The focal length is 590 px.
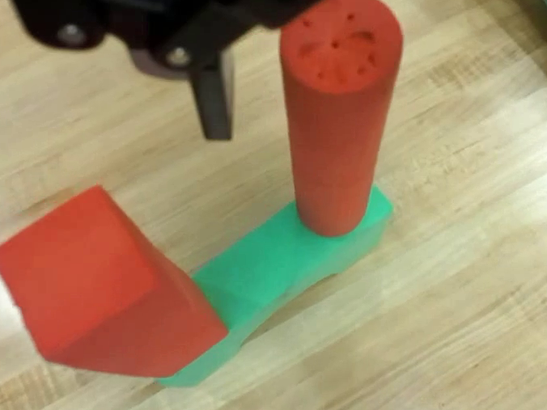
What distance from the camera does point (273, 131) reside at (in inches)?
11.48

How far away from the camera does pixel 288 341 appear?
0.845ft

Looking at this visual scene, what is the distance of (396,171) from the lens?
27.8 cm

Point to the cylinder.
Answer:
(337, 126)

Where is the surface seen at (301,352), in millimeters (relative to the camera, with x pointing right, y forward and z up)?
(12, 256, -63)

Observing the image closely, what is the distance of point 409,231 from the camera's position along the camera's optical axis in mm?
268

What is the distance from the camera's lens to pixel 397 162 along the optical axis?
0.916ft

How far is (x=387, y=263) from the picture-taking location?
26.4 centimetres

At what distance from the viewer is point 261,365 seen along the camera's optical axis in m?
0.255

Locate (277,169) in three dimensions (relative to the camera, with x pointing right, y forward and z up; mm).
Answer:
(2, 285, 17)

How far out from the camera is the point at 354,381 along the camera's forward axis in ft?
0.819

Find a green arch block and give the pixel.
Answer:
(273, 259)

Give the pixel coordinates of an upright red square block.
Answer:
[103,288]
